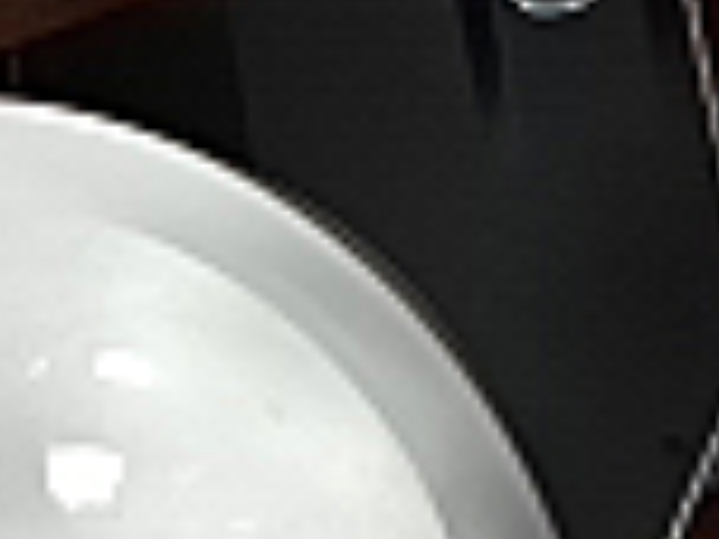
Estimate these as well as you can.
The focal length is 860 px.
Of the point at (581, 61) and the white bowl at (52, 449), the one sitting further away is the point at (581, 61).
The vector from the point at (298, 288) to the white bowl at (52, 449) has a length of 6.1 centimeters.
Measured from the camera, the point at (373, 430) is 13.5 centimeters away.
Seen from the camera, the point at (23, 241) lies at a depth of 13.6 centimeters.
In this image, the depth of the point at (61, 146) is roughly 12.4 centimeters.
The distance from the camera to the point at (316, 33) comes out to 44.0 centimeters.
